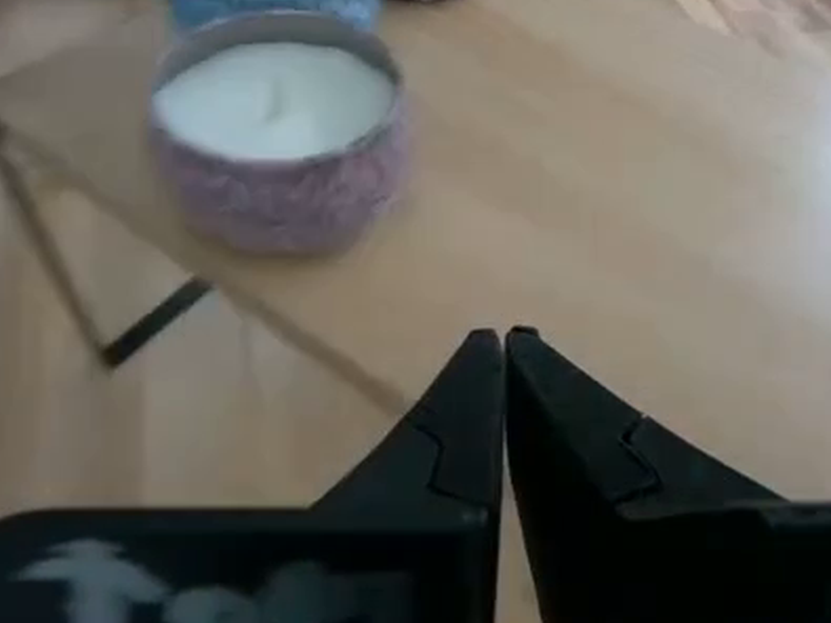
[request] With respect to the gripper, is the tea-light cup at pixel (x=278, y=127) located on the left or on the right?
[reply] It's left for the tea-light cup at pixel (x=278, y=127).
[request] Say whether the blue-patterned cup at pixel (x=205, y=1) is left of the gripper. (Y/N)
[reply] Y
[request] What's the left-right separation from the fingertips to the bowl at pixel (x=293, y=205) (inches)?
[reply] Something like 1.8 in left.
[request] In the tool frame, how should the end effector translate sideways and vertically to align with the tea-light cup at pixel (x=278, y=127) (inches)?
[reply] It's 1.9 in left and 1.1 in up in the gripper's frame.
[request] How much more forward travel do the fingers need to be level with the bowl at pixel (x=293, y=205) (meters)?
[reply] The bowl at pixel (x=293, y=205): 0.046 m.
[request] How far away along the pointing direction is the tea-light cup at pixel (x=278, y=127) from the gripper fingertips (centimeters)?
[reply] Roughly 5.6 cm.
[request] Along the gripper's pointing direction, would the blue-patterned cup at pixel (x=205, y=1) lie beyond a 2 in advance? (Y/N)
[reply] Y
